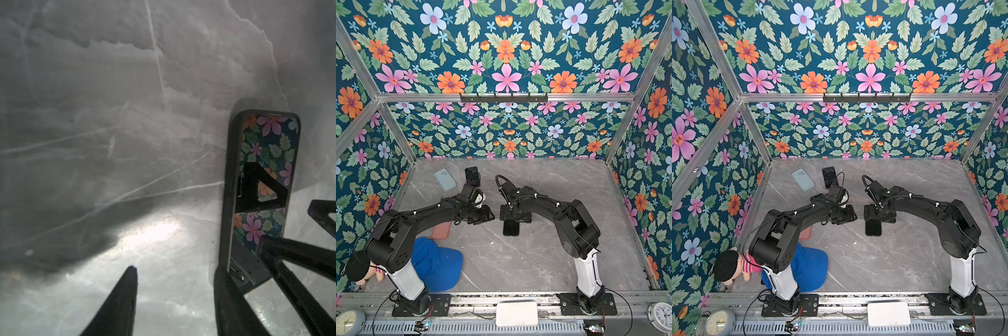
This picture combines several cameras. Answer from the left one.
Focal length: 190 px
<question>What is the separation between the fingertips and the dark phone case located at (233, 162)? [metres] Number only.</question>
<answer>0.087</answer>
